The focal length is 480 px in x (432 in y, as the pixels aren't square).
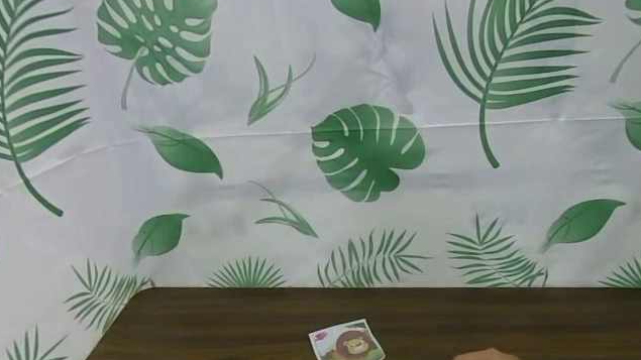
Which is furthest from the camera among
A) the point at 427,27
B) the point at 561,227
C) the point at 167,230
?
the point at 167,230

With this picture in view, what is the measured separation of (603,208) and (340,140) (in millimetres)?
367

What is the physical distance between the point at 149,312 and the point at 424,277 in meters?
0.403

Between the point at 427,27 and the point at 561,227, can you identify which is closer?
the point at 427,27

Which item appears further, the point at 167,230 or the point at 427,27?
the point at 167,230

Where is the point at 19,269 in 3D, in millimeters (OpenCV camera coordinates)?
(-335, 113, 559)

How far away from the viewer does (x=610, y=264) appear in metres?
0.646

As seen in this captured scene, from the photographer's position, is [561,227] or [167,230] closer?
[561,227]

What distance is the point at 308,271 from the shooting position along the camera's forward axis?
71.9cm

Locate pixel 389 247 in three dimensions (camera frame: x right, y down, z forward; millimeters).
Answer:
(101, 109, 690)

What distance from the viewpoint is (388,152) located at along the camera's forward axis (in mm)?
629

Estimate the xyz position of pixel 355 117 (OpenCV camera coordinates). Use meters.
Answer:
(0.044, -0.086, 0.617)

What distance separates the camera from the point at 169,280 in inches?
29.81

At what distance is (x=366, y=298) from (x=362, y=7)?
42.6 cm

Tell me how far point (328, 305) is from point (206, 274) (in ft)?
0.657

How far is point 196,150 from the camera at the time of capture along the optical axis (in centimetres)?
64.9

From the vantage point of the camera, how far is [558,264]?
2.170 ft

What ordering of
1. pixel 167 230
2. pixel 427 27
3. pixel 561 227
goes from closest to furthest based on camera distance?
1. pixel 427 27
2. pixel 561 227
3. pixel 167 230

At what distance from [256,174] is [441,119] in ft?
0.852

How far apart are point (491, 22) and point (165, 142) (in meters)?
0.435

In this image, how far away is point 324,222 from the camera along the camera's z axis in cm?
68.6

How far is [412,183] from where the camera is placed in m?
0.646

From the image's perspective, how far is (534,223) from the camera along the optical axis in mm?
644
